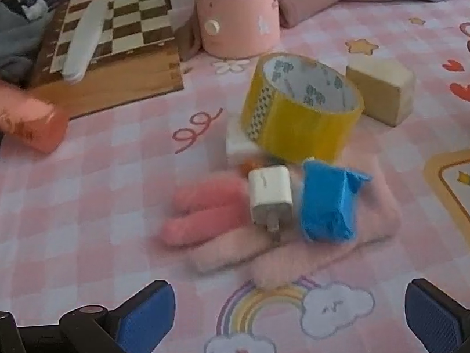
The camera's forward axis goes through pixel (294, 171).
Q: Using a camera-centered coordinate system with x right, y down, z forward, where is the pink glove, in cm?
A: (-1.6, 3.5, 26.3)
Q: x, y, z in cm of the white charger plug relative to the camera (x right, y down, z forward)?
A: (-1.3, 0.9, 25.8)
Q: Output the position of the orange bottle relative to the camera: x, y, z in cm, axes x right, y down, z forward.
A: (-24.6, -5.7, 31.2)
